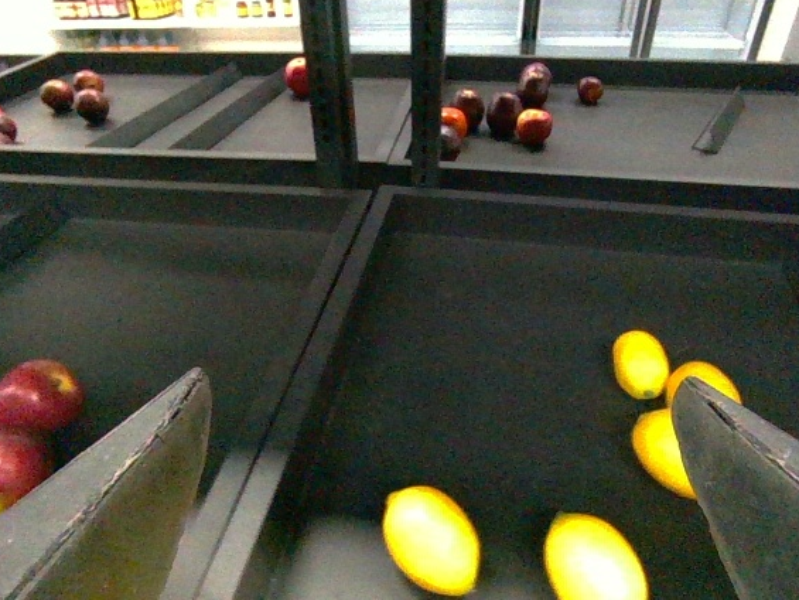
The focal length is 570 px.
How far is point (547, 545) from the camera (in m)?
0.44
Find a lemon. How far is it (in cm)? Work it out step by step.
Pixel: (430, 535)
Endpoints: (385, 540), (478, 540)
Apparent size = 478 - 385 = 93 px
True size: about 7.5 cm
Depth = focal length * true size / apparent size = 570 * 7.5 / 93 = 46.0 cm
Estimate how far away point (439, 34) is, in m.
0.78
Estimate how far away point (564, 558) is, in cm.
42.0
